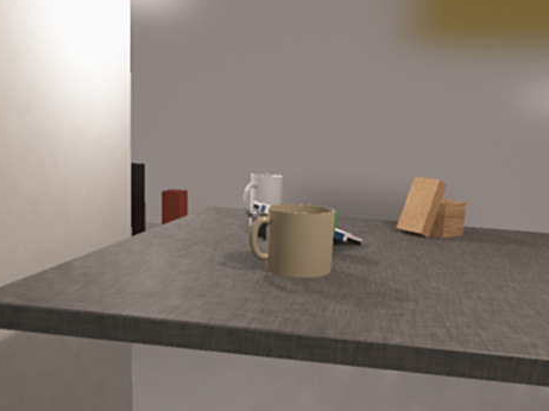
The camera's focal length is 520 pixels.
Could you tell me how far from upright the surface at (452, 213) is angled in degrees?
0

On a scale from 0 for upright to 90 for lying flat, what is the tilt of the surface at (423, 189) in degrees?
23

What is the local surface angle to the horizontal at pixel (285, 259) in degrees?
90

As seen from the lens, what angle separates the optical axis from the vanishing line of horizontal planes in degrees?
7

